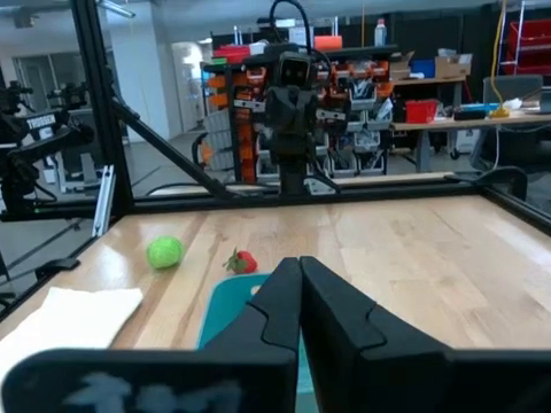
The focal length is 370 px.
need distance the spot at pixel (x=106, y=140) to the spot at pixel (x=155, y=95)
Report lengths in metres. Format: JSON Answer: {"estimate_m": 4.8}
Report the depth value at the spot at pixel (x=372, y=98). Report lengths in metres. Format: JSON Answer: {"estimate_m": 2.2}
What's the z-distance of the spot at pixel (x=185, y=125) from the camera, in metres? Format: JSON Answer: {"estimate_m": 5.3}
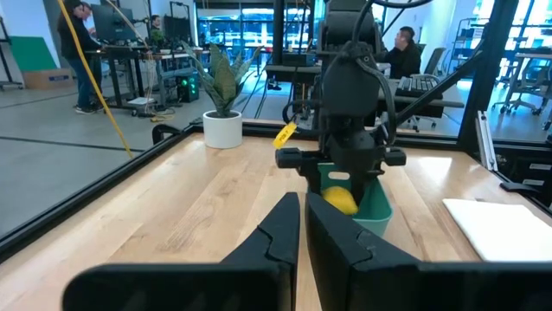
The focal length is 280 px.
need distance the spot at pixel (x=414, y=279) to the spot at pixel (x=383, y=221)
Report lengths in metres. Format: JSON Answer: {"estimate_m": 0.3}
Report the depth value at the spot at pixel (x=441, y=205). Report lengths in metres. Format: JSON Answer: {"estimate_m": 0.5}
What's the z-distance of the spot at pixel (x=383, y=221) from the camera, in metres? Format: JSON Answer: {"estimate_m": 0.3}
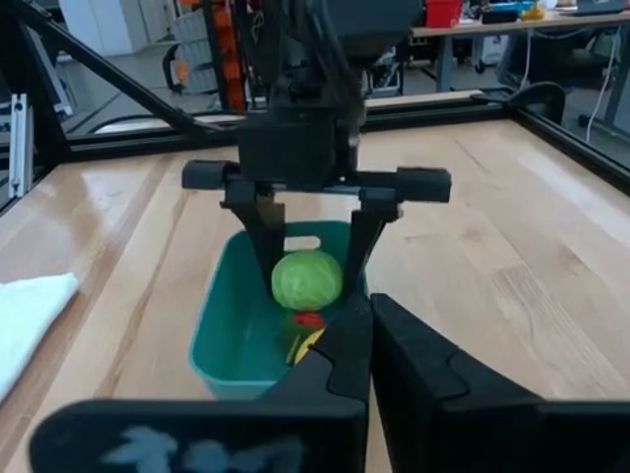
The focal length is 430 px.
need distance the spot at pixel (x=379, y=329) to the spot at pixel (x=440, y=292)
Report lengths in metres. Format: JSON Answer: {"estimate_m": 0.3}
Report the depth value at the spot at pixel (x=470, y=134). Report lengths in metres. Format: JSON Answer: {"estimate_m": 0.6}
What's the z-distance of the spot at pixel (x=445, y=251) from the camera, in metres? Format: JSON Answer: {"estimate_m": 0.4}
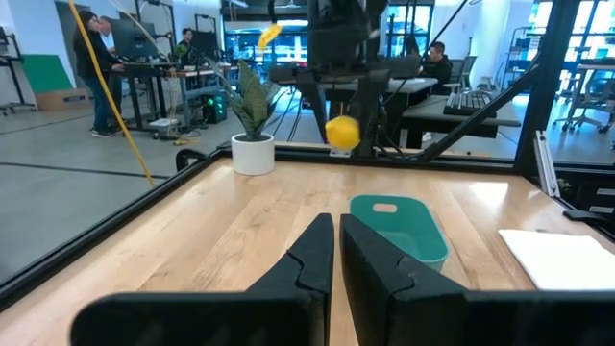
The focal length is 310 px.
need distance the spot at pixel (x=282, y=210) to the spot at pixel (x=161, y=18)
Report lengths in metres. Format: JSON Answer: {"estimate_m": 4.5}
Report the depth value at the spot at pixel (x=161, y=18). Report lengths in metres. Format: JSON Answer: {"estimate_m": 4.1}
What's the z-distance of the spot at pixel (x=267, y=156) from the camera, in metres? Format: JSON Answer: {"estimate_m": 0.7}
